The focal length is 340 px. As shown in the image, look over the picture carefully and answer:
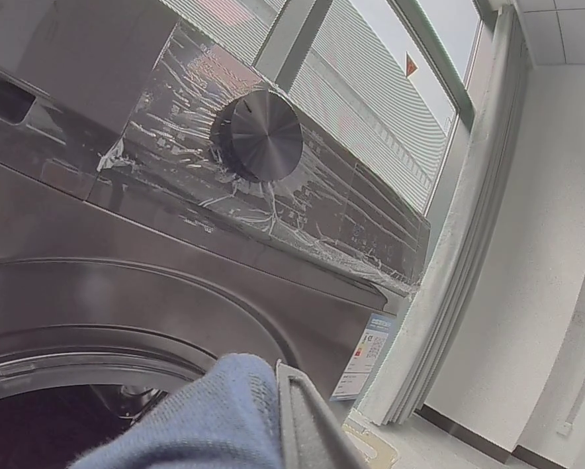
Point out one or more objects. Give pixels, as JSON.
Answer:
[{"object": "blue garment", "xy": [187, 455]}]

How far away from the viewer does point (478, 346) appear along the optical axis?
2.21 meters

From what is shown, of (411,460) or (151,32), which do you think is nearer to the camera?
(151,32)

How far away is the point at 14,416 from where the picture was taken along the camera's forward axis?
334 mm

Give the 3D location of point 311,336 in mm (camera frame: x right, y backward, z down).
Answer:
(18, -314, 93)

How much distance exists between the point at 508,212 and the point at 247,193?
263.6cm

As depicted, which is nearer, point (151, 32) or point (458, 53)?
point (151, 32)

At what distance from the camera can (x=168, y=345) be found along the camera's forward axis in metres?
0.23

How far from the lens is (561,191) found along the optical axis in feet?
6.88

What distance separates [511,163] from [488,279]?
88.0 centimetres

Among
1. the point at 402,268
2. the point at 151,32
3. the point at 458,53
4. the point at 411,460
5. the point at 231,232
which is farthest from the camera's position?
the point at 458,53

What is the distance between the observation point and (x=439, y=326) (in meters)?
2.00

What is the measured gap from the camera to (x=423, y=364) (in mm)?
2005

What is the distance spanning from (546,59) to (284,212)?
328.1 centimetres

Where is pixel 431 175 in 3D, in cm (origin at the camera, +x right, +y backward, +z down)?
(86.4, -204.5, -35.0)

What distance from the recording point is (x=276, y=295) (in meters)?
0.27

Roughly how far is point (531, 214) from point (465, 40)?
1295 millimetres

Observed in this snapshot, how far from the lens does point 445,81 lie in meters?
1.84
